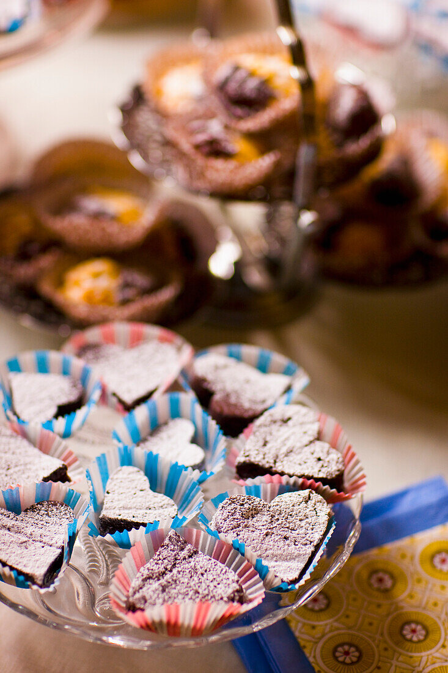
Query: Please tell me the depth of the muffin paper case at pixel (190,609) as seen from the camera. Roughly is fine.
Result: Roughly 0.38 m.
